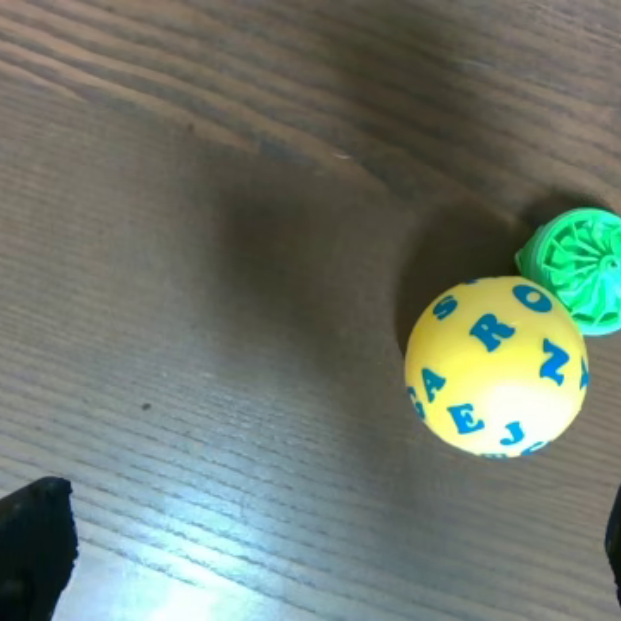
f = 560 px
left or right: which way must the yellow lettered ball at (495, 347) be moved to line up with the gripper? Left
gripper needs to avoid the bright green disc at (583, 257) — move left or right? Left
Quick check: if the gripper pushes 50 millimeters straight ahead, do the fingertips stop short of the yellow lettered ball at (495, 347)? Yes
